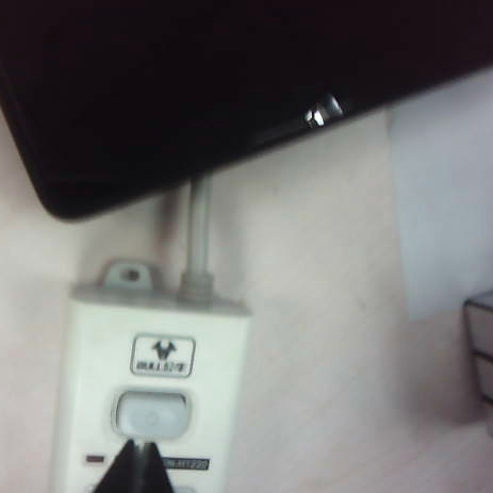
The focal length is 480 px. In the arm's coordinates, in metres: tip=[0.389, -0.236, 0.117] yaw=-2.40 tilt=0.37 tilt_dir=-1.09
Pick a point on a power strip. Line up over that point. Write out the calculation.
Power strip: pixel (153, 359)
Going straight down, the gripper lands at: (140, 362)
Offset right in the picture ~ 0.004 m
Offset up in the picture ~ 0.000 m
Picture right, in the arm's axes = (cos(yaw), sin(yaw)) = (cos(-2.40), sin(-2.40)) = (-0.737, -0.675)
Picture up, in the arm's axes = (-sin(yaw), cos(yaw)) = (0.675, -0.737)
Move = offset right * picture right + offset up * picture up = 0.004 * (-0.737, -0.675) + 0.000 * (0.675, -0.737) = (-0.003, -0.003) m
Goal = tip + move = (0.389, -0.236) + (-0.003, -0.003) = (0.386, -0.239) m
Length of the move = sqrt((-0.003)**2 + (-0.003)**2) = 0.004 m
Lined up before the move (within 0.02 m)? 0.004 < 0.02, so yes
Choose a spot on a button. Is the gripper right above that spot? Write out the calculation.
Button: pixel (149, 415)
Going straight down, the gripper lands at: (140, 362)
Offset right in the picture ~ 0.004 m
Offset up in the picture ~ -0.017 m
Picture right, in the arm's axes = (cos(yaw), sin(yaw)) = (cos(-2.40), sin(-2.40)) = (-0.737, -0.675)
Picture up, in the arm's axes = (-sin(yaw), cos(yaw)) = (0.675, -0.737)
Move = offset right * picture right + offset up * picture up = 0.004 * (-0.737, -0.675) + (-0.017) * (0.675, -0.737) = (-0.014, 0.010) m
Goal = tip + move = (0.389, -0.236) + (-0.014, 0.010) = (0.375, -0.226) m
Length of the move = sqrt((-0.014)**2 + 0.010**2) = 0.017 m
Lined up (within 0.02 m)? 0.017 < 0.02, so yes
